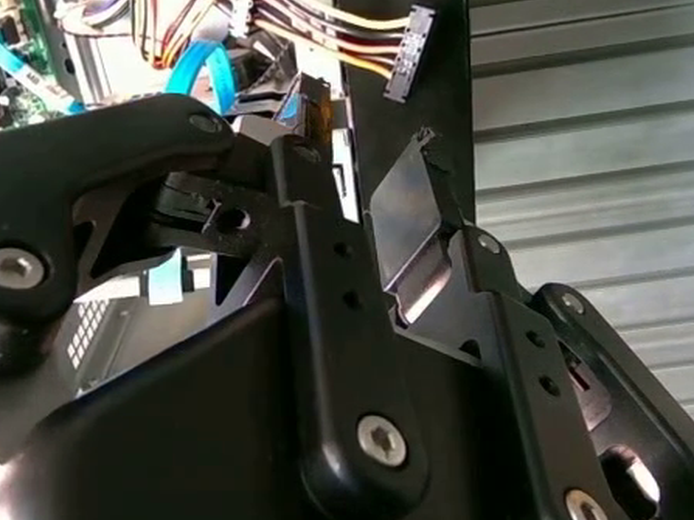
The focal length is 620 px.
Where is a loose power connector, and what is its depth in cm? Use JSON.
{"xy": [405, 52], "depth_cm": 16.0}
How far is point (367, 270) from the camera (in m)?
0.091
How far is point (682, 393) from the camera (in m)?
0.463
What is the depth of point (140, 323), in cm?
30.6
